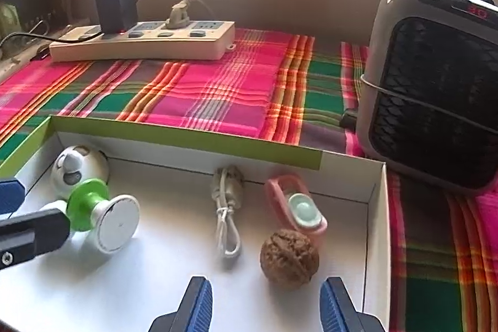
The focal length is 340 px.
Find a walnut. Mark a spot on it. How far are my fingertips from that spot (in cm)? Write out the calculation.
Where the fingertips would meet: at (265, 294), depth ≈ 12.9 cm
Walnut: at (288, 255), depth ≈ 15.6 cm
Ahead = object depth − fingertip depth = 15.6 − 12.9 = 2.7 cm
Right of the fingertips ≈ 1.1 cm
Down from the fingertips ≈ -1.1 cm
Distance = √(ahead² + right² + down²) = √(2.7² + 1.1² + (-1.1)²) = 3.1 cm
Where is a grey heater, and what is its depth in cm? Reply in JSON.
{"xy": [453, 76], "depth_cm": 16.5}
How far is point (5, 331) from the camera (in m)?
0.14
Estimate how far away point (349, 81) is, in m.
0.33
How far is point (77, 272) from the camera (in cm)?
16.8
